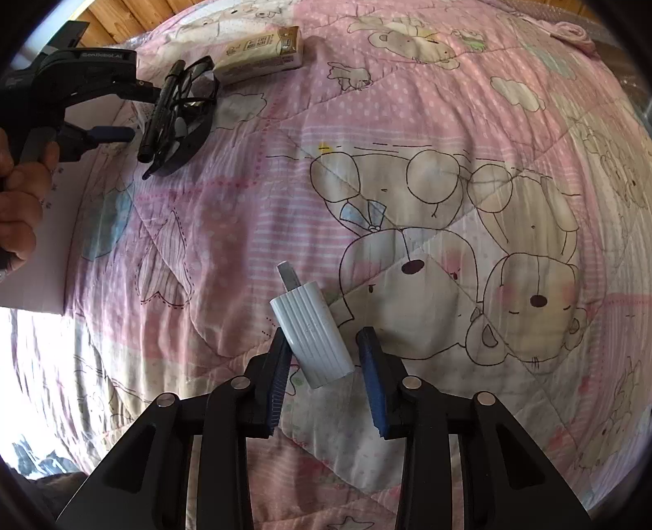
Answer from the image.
Of the spot at x=348, y=315 and the white charger at x=311, y=336, which is a longer way from the camera?
The spot at x=348, y=315.
Say how far the white charger at x=311, y=336 is from the spot at x=228, y=116. (Unit: cm) Roughly is fine.
They're about 17 centimeters apart.
Is the spot at x=228, y=116 more in the foreground than the spot at x=478, y=402?
No
Looking at this photo, what's the depth of the spot at x=503, y=448 (cm)? Roughly is fine.
Around 5 centimeters.
Out of the spot at x=486, y=100 and the spot at x=429, y=347, which is closer in?
Pretty sure it's the spot at x=429, y=347.
How far off is the spot at x=205, y=300 from whoever took this picture (cm)? Roughly is fine.
The depth is 13 centimeters.
